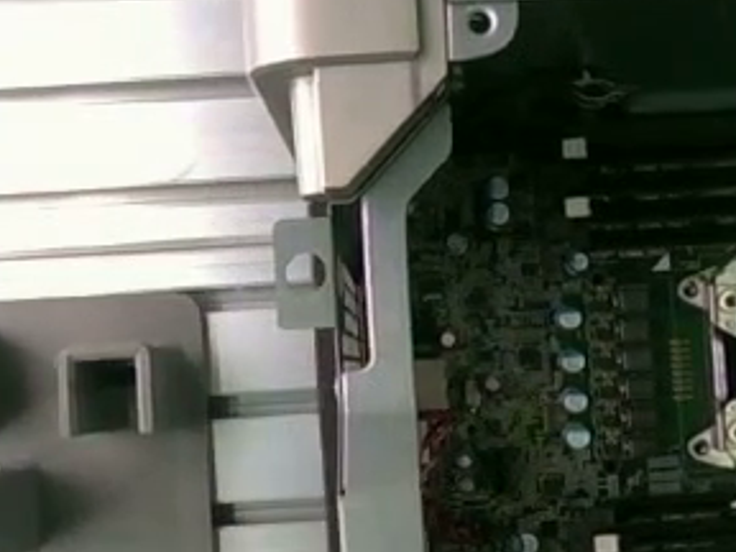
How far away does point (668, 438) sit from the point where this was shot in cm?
approx. 35.0 cm

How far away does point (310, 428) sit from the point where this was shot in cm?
approx. 37.5 cm

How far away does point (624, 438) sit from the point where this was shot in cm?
approx. 34.9 cm

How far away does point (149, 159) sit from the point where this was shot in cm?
approx. 38.5 cm

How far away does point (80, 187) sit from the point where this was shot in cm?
approx. 38.5 cm

